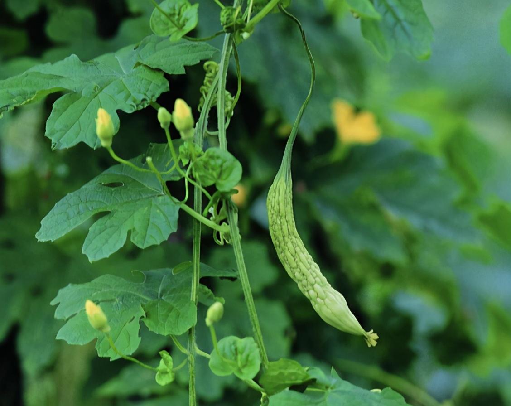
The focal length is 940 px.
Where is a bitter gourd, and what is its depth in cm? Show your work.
Pixel: (296, 247)
Endpoints: (282, 10), (330, 324)
Size in the image = sqrt((330 - 282)^2 + (324 - 10)^2) = 318 px
Physical size ≈ 18.8 cm
Depth = focal length * physical size / size in the image = 940 * 18.8 / 318 = 55.6 cm
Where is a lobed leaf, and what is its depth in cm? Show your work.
Pixel: (122, 206)
Endpoints: (38, 239), (180, 176)
Size in the image = sqrt((180 - 38)^2 + (239 - 176)^2) = 155 px
Physical size ≈ 9.4 cm
Depth = focal length * physical size / size in the image = 940 * 9.4 / 155 = 57.0 cm
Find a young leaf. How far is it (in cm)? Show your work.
Pixel: (126, 309)
Endpoints: (56, 317), (192, 302)
Size in the image = sqrt((192 - 56)^2 + (317 - 302)^2) = 137 px
Physical size ≈ 8.3 cm
Depth = focal length * physical size / size in the image = 940 * 8.3 / 137 = 56.9 cm
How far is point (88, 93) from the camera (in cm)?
58.5
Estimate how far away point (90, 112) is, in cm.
57.7
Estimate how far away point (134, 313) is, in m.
0.56
